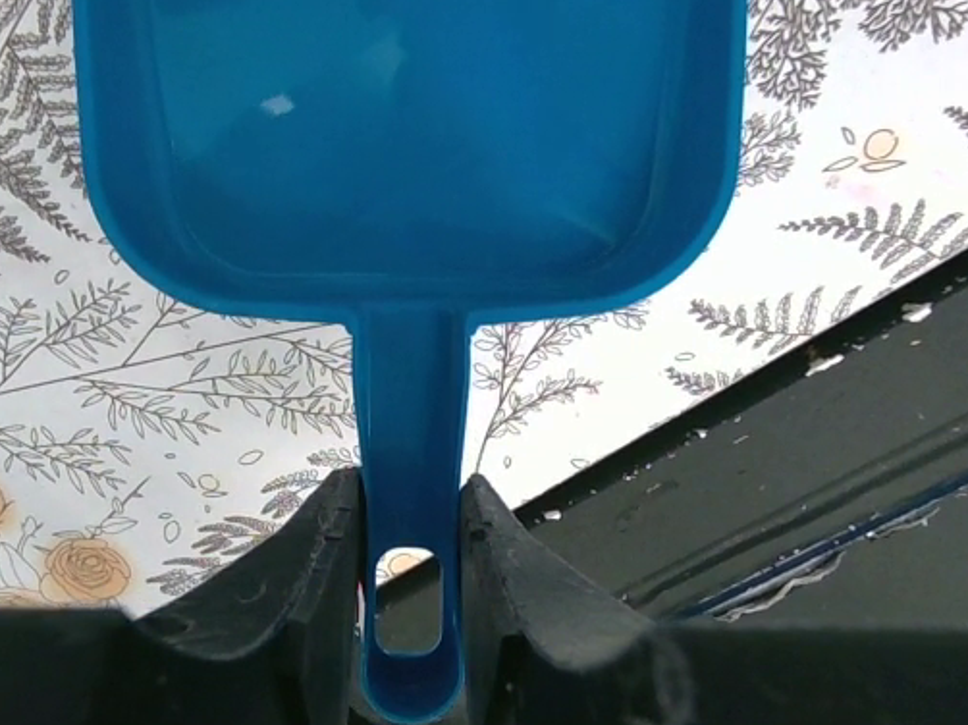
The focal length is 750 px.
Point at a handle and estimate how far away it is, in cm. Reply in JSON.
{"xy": [411, 353], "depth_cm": 13.7}
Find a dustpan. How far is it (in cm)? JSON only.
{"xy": [400, 132], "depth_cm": 15.2}
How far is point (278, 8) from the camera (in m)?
0.146
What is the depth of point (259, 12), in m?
0.146
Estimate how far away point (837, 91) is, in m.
0.173
